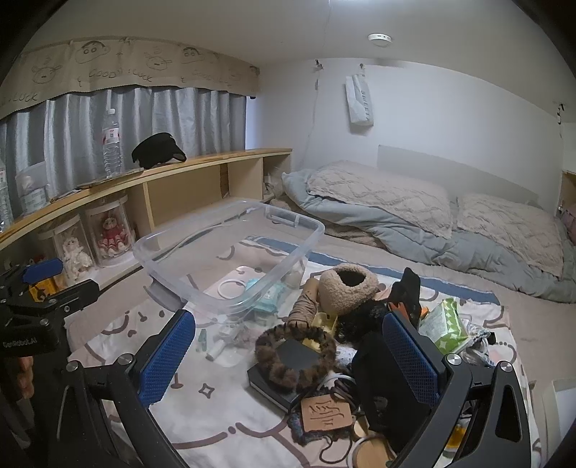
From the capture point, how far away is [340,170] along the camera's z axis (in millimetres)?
1014

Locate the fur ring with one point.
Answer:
(295,355)

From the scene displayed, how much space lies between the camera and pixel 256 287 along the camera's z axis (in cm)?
30.3

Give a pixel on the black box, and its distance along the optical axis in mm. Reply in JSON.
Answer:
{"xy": [270, 387], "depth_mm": 295}

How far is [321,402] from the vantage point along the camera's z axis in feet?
0.94

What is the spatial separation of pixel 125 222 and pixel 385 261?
0.93 meters

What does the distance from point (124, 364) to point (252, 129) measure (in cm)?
163.1

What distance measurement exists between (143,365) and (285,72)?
1630 mm

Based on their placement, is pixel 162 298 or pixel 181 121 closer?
pixel 162 298

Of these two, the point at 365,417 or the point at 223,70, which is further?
the point at 223,70

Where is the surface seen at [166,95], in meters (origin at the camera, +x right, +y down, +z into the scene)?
(-0.596, -0.734, 0.764)

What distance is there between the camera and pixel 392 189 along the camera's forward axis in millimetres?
888

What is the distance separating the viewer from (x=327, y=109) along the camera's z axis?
1.16 m

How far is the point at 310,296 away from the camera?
51.9 centimetres

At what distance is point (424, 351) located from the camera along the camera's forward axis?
71 mm

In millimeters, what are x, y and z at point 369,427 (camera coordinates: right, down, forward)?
(118, 267, 233)

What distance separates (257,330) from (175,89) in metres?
1.14

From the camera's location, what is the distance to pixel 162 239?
402mm

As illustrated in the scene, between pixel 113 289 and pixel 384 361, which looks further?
pixel 113 289
